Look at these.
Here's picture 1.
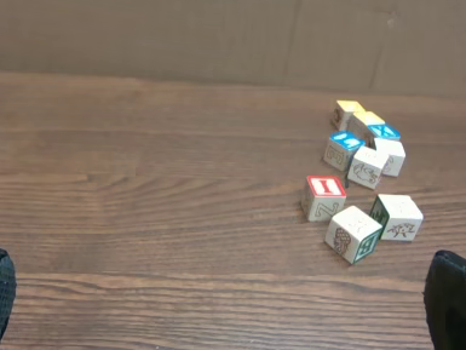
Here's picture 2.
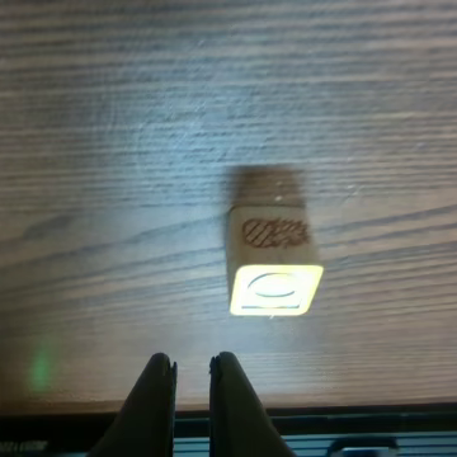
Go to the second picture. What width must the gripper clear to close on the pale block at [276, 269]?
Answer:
Approx. 3.1 centimetres
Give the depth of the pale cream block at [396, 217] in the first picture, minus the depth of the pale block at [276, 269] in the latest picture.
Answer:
19.3 centimetres
